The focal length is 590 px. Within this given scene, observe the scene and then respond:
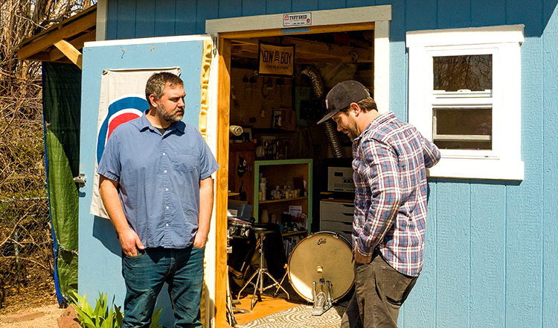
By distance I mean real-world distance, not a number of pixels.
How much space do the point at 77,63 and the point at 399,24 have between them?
3.18 metres

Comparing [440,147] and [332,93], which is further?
[440,147]

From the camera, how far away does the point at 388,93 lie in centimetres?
420

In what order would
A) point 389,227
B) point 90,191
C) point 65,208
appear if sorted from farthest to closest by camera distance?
point 65,208 → point 90,191 → point 389,227

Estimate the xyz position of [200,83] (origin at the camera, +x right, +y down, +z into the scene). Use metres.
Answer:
(-0.62, -0.63, 4.66)

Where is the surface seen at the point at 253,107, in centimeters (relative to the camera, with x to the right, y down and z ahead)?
(-35, -76, 795)

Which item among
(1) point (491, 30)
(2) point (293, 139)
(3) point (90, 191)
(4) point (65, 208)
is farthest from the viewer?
(2) point (293, 139)

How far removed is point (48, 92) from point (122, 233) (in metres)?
3.44

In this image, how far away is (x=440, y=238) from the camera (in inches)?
158

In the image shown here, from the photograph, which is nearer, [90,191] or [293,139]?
[90,191]

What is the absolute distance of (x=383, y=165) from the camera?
9.74ft

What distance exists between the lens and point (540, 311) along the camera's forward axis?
3736mm

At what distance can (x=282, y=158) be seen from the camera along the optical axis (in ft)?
26.8

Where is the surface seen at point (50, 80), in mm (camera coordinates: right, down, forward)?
(-2486, -909, 6418)

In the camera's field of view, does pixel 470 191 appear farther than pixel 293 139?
No

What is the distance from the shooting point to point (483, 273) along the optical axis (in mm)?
3883

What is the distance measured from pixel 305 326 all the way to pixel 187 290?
6.35 feet

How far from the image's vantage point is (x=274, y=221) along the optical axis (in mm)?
7738

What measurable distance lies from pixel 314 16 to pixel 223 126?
116 cm

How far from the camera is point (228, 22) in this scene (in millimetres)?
4848

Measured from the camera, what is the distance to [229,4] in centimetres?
489

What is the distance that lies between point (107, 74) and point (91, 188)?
3.31ft

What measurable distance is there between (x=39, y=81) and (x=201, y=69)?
15.8 feet
